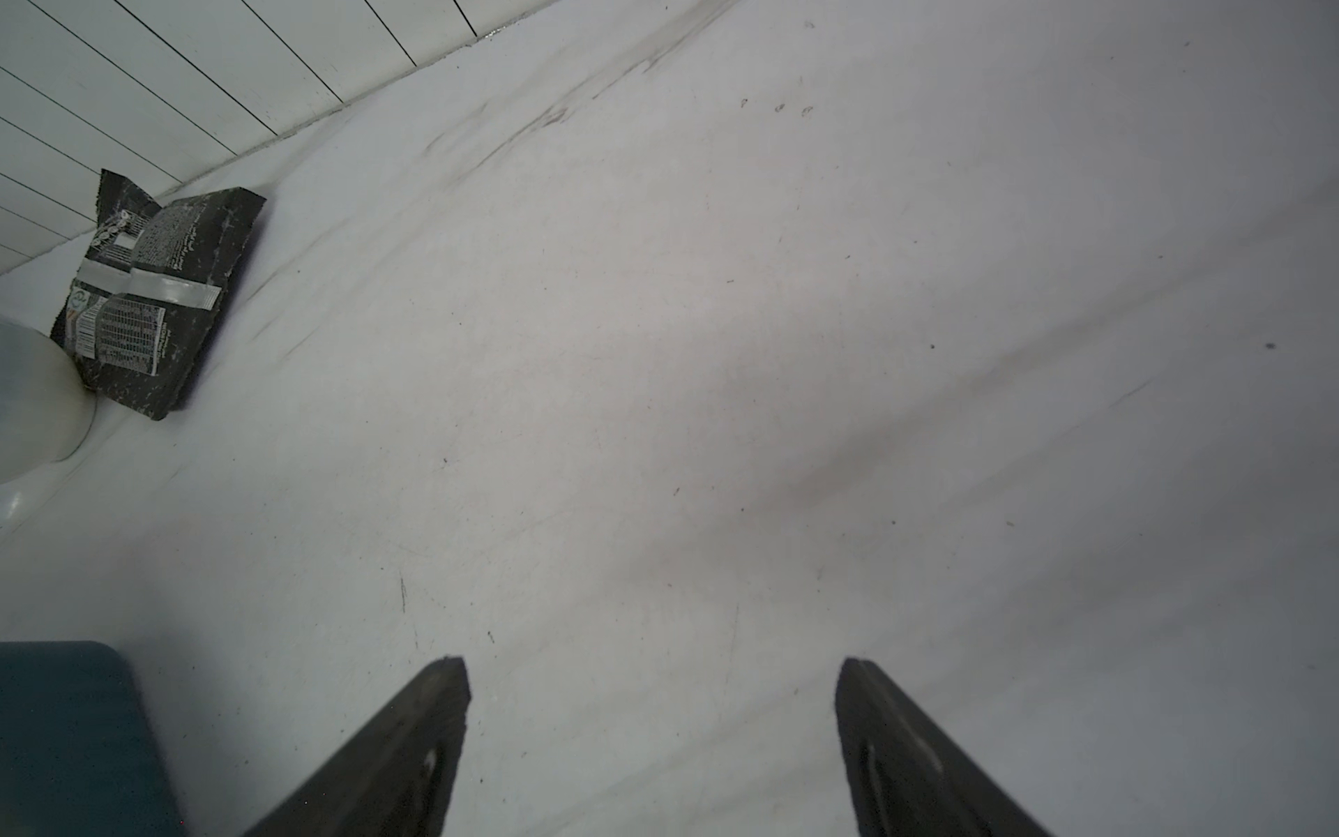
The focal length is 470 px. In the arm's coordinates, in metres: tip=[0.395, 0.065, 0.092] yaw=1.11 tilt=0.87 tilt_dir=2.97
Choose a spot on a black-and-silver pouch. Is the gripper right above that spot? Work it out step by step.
Black-and-silver pouch: pixel (155, 290)
Spot straight below the gripper: (721, 653)
Gap right in the picture ≈ -0.386 m
Gap up in the picture ≈ 0.206 m
Picture right, in the arm's axes = (cos(yaw), sin(yaw)) = (cos(1.11), sin(1.11)) = (0.445, 0.896)
Picture up, in the arm's axes = (-sin(yaw), cos(yaw)) = (-0.896, 0.445)
Move = gap right × picture right + gap up × picture up = -0.386 × (0.445, 0.896) + 0.206 × (-0.896, 0.445) = (-0.356, -0.254) m
Target = tip + move = (0.395, 0.065) + (-0.356, -0.254) = (0.039, -0.189) m
Distance to move = √((-0.356)² + (-0.254)²) = 0.437 m
Lined up (within 0.02 m)? 0.437 ≥ 0.02, so no
